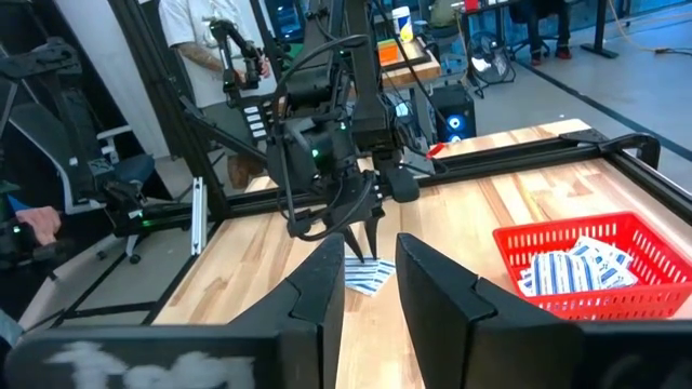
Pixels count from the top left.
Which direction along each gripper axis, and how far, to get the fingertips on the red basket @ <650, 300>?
Shift 0.268 metres to the right, 0.148 metres down and 0.166 metres forward.
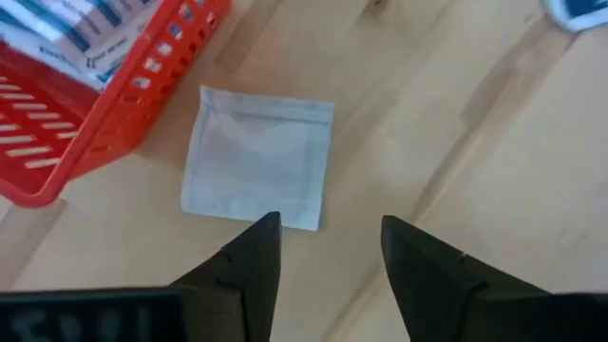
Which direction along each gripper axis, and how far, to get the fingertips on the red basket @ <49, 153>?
Shift 0.107 metres to the left, 0.023 metres up and 0.013 metres forward.
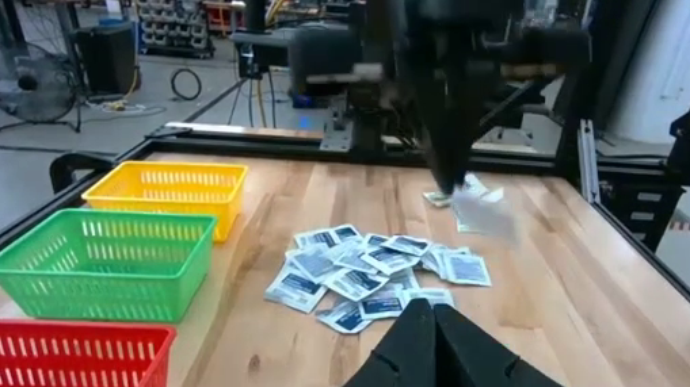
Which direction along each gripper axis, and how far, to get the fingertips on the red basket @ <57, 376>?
Shift 0.243 metres to the left, 0.132 metres down and 0.151 metres forward.
